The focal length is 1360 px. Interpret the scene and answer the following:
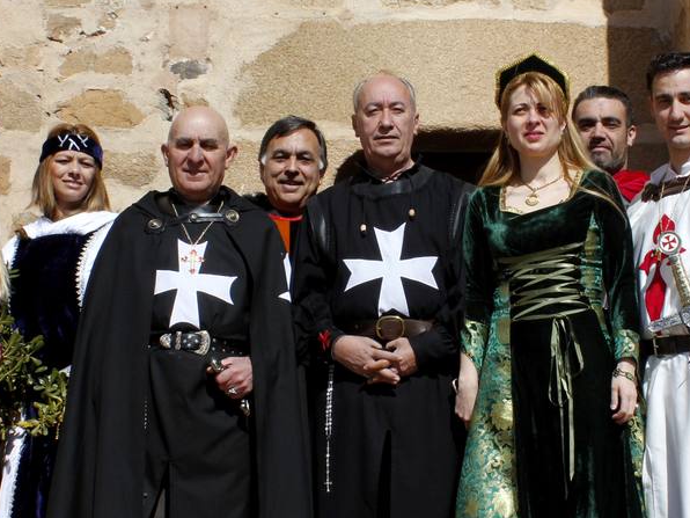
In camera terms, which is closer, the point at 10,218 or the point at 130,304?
the point at 130,304

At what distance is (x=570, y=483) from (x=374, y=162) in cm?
102

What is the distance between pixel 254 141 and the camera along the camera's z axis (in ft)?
17.0

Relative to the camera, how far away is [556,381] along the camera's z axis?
11.0ft

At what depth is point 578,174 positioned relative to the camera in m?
3.50

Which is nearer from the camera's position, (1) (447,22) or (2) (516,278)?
(2) (516,278)

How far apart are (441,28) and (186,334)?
2.11m

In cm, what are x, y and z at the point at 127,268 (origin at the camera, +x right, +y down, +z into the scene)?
(-56, 2, 355)

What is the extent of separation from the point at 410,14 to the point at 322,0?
34 cm

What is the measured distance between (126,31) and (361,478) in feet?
7.83

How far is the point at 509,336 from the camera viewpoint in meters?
3.44

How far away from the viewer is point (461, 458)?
3.48 meters

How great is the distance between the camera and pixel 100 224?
4.15 metres

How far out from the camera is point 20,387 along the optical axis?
149 inches

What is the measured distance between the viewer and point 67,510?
340 centimetres

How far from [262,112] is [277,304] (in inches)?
69.1

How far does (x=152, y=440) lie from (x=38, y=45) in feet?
7.30

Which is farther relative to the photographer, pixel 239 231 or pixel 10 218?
pixel 10 218

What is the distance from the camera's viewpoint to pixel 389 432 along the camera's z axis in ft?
11.3

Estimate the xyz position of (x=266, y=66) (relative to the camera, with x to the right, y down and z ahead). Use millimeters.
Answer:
(-293, -722, 5170)

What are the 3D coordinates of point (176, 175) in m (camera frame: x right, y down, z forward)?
(-0.45, -0.22, 3.70)
